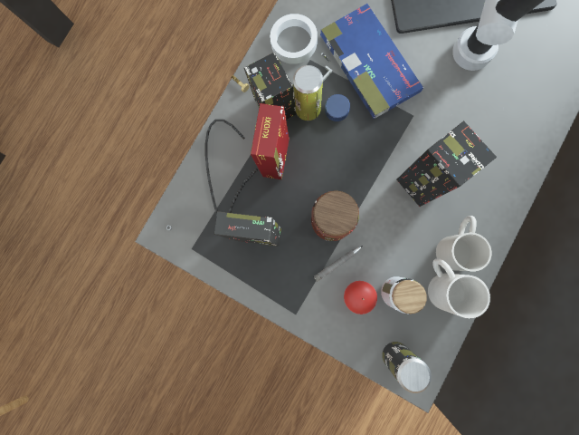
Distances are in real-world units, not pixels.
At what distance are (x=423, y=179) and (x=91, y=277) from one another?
4.443 feet

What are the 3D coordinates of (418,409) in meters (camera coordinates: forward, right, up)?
(1.346, 0.471, -0.700)

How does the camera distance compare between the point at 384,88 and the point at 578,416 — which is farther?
the point at 384,88

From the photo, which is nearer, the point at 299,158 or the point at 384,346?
the point at 384,346

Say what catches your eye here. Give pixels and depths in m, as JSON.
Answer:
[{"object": "mug", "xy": [465, 249], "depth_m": 0.727}, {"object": "can", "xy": [406, 367], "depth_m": 0.583}, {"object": "box", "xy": [270, 140], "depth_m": 0.606}]

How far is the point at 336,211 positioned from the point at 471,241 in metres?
0.281

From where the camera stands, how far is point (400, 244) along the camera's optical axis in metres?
0.739

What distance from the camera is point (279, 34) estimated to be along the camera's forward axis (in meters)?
0.807

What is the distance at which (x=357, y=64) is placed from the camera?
0.765 m

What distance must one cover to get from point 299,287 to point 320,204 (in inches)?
7.72

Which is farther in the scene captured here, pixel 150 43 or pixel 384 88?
pixel 150 43

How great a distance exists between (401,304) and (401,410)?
37.02 inches

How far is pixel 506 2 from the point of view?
0.618m

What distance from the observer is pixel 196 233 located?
0.764 meters

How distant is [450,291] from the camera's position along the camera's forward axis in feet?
2.358

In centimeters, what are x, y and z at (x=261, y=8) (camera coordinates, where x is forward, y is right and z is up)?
(157.2, -11.8, 89.1)

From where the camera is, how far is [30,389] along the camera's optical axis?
1431mm

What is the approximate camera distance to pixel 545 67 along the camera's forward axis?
30.17 inches
